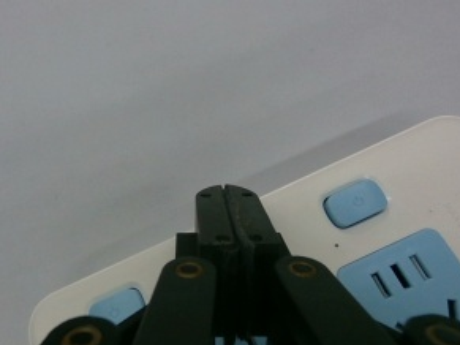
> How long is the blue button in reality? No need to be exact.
19mm
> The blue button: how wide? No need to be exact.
12mm
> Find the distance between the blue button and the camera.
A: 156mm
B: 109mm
B
